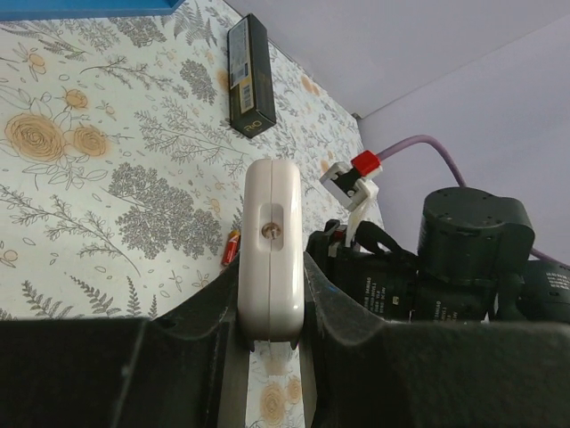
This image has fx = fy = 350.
> Could you estimate how far the spot at pixel (165,249) is from the camera? I need it in m. Just the number.
0.319
> Is the spot at pixel (403,159) further away from the camera than the spot at pixel (175,32)? Yes or no?
yes
> By what amount is the spot at pixel (257,64) deeper than the spot at pixel (88,51)? I need it in m. Just the number.
0.158
> Say the depth of the spot at pixel (192,37). I need it in m. Just the number.
0.463
> How far away from the viewer does the spot at pixel (337,213) sit? I need it in m. Just the number.
0.648
